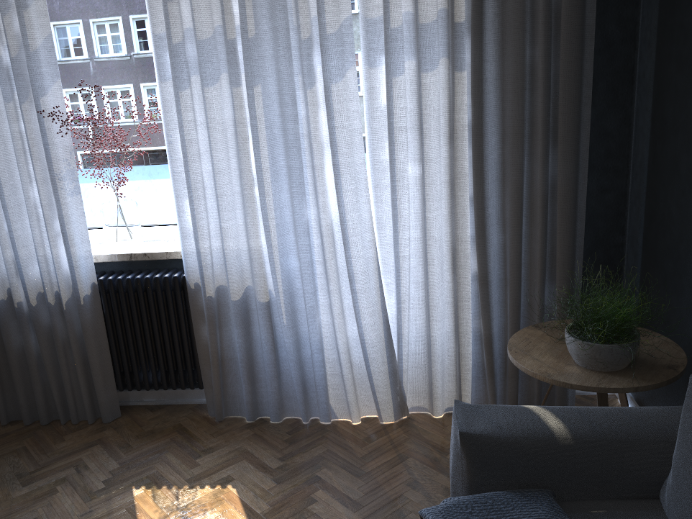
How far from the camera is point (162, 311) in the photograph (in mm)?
3079

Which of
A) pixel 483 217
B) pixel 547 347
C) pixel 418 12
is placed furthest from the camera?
pixel 483 217

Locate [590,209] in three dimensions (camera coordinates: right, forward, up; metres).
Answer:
(1.13, 2.93, 0.23)

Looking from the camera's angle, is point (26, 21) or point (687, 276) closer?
point (687, 276)

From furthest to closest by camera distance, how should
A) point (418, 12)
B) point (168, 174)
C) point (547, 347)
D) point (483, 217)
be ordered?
1. point (168, 174)
2. point (483, 217)
3. point (418, 12)
4. point (547, 347)

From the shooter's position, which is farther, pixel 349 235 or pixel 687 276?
pixel 349 235

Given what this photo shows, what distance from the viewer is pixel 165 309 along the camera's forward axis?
10.2ft

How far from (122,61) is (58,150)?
58 cm

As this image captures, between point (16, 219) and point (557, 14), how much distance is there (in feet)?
8.29

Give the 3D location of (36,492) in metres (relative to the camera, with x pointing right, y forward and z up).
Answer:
(-1.30, 2.68, -0.98)

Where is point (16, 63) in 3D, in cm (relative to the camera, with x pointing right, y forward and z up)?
(-140, 274, 83)

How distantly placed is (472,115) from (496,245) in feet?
1.92

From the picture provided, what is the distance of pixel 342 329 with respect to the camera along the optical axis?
9.58ft

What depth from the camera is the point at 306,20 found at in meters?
2.59

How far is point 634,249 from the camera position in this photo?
287cm

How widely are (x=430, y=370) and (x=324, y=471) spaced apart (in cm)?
69

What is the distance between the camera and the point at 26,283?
9.93 feet

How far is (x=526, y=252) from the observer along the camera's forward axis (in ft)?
9.27

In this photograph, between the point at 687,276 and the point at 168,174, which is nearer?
the point at 687,276

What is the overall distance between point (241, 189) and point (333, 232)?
1.48 ft

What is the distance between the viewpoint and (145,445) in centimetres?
298

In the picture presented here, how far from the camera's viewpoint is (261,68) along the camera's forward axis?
2.69 meters

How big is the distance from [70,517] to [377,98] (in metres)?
2.09
